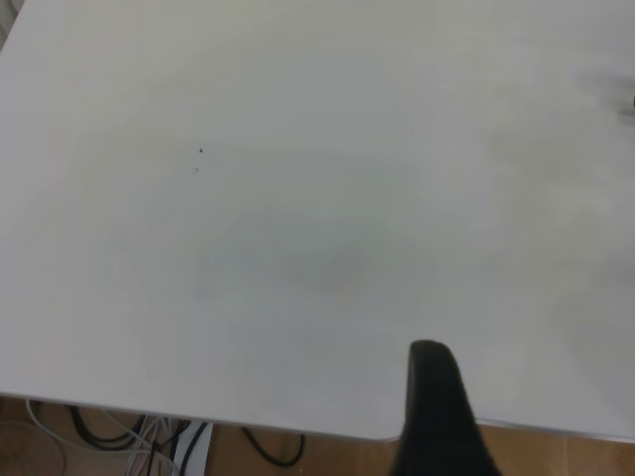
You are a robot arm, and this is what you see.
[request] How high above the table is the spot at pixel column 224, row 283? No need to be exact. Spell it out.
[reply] Zero centimetres.
